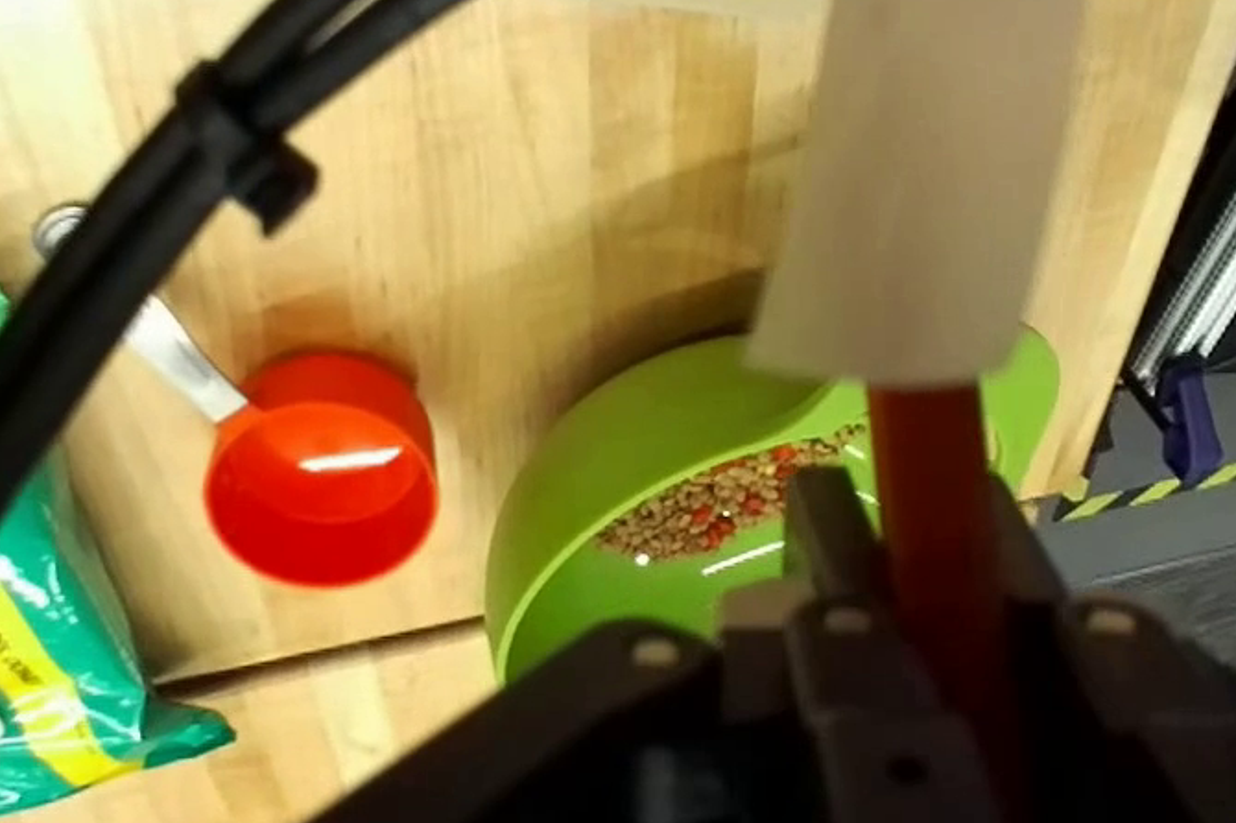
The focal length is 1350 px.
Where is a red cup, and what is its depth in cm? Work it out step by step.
Location: (323, 454)
Endpoints: (320, 353), (320, 587)
Size in the image = 587 - 353 = 234 px
True size ≈ 8.1 cm
Depth = focal length · true size / size in the image = 1350 · 8.1 / 234 = 46.7 cm
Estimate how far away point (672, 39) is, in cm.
39.5
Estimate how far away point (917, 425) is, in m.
0.14
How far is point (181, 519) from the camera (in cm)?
47.6
